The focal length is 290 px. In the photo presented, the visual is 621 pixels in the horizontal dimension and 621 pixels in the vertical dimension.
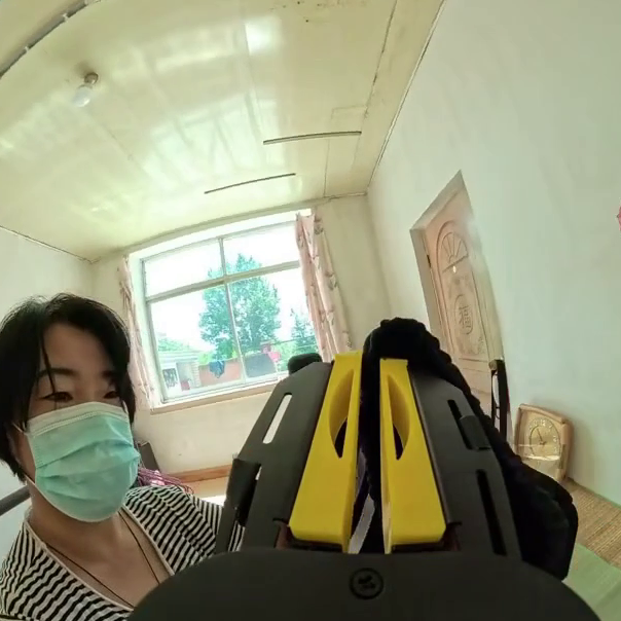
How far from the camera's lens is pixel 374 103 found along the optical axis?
1.97m

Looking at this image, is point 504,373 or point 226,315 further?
point 226,315

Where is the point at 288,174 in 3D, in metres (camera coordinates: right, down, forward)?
(-0.275, -1.453, 2.988)

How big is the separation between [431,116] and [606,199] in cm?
137.0

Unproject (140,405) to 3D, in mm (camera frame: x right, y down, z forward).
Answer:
(-2474, 1218, 3660)

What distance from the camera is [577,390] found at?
0.82m

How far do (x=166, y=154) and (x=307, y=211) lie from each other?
1.85 meters

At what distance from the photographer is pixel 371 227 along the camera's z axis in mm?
3547

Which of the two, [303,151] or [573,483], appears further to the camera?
[303,151]

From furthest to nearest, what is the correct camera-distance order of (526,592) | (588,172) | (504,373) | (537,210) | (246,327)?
(246,327) > (504,373) > (537,210) > (588,172) > (526,592)

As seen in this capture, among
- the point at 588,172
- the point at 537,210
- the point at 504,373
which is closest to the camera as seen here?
the point at 588,172

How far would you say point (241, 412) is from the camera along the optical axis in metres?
3.59

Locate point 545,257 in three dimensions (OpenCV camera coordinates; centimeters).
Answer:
(96.7, -27.1, 95.5)

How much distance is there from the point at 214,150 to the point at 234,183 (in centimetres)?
60.6

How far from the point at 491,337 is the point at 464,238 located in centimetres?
68.4

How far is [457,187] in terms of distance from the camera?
164.7 cm

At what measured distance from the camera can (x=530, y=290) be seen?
108.8 centimetres

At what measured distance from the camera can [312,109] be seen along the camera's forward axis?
2.04 meters

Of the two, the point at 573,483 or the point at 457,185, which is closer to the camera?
the point at 573,483

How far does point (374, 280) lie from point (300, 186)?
1.42m

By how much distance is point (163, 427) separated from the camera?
366.4cm

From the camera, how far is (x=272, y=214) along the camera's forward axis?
11.991 feet

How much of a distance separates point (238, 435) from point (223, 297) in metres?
1.81
